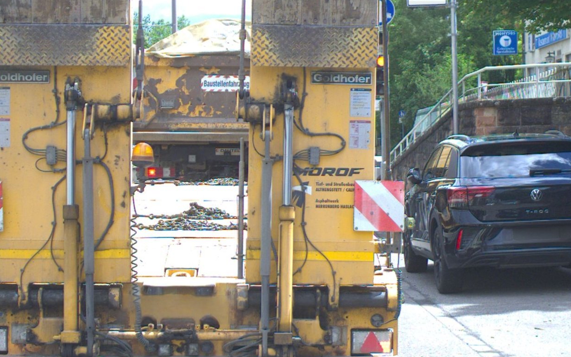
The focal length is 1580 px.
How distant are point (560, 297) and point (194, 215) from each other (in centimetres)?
385

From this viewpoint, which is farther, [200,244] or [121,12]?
[200,244]

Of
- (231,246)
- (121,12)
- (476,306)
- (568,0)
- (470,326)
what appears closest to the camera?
(121,12)

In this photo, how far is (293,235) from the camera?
8.88 m

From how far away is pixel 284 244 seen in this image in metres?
8.93

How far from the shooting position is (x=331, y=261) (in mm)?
8998

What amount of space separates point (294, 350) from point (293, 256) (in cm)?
52

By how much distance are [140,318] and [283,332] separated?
0.85 m

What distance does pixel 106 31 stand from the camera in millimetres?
8821

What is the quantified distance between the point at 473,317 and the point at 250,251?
14.8 ft

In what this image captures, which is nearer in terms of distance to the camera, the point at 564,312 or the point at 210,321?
the point at 210,321

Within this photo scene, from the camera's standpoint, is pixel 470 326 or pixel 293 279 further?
pixel 470 326

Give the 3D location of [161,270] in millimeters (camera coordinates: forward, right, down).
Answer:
(9541, -750, 550)

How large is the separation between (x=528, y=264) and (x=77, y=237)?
7171mm

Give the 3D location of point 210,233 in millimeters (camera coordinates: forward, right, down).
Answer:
(11287, -536, 392)

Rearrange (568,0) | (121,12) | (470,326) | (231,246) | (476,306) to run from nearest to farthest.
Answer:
(121,12) → (231,246) → (470,326) → (476,306) → (568,0)

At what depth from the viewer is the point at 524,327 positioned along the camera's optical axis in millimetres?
13093

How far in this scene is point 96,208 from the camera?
8.83 meters

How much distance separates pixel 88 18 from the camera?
28.9 ft

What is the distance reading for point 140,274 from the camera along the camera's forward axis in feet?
29.6

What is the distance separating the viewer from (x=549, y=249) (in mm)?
15038

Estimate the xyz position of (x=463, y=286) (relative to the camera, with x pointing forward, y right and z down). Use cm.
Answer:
(1552, 174, 104)

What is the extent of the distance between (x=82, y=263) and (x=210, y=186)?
8.70 m
